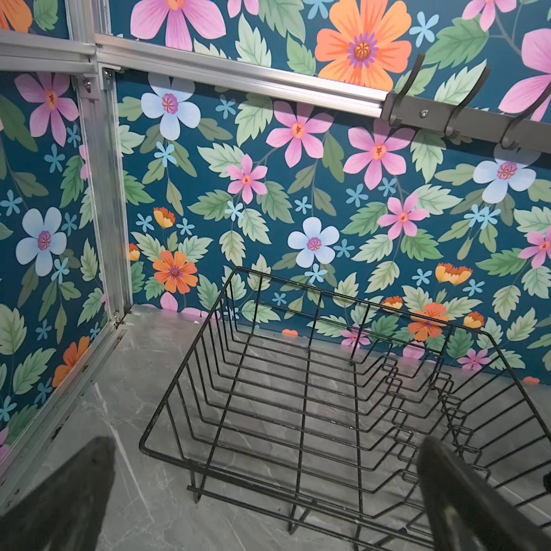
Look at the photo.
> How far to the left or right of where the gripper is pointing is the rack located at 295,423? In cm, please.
Right 4.6 cm
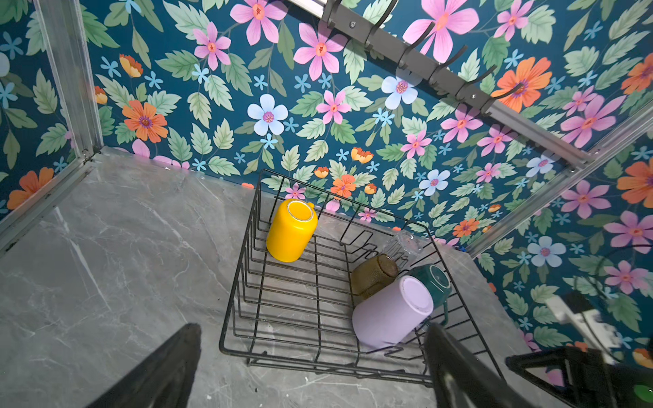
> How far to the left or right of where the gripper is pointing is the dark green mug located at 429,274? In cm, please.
Right 22.4 cm
